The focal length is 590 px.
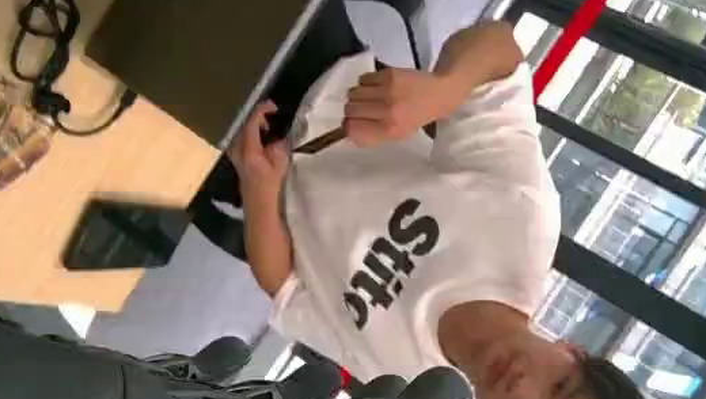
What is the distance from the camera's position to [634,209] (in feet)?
10.55

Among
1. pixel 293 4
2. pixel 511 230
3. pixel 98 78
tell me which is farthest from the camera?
pixel 511 230

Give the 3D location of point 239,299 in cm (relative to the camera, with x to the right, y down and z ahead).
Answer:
(-60.7, 53.3, 306.7)

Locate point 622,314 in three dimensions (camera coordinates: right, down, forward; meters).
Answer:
(1.394, 0.601, 3.118)

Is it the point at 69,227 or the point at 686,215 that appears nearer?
the point at 69,227

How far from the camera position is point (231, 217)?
39.08 inches

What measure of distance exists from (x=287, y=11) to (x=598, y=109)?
342.4 cm

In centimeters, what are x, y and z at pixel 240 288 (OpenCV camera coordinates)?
(-58.7, 46.5, 300.6)

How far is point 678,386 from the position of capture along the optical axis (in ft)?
9.76

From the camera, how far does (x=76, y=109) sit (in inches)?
18.60

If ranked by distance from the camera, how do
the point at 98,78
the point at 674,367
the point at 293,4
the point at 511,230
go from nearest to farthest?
1. the point at 293,4
2. the point at 98,78
3. the point at 511,230
4. the point at 674,367

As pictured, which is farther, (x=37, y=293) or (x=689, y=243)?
(x=689, y=243)

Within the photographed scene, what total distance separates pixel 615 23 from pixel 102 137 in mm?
3407

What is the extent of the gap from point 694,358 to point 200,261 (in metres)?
2.46

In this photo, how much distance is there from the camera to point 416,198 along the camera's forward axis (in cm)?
84.7

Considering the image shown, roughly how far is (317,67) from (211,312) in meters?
2.14

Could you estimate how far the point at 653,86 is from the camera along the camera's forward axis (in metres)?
3.32

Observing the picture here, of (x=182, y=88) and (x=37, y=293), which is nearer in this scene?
(x=182, y=88)

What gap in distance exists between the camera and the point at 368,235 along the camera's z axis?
2.830ft

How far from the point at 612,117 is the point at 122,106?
3294 mm

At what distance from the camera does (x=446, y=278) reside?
0.82 metres

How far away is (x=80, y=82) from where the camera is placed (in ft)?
1.52

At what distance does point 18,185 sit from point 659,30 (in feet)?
11.45
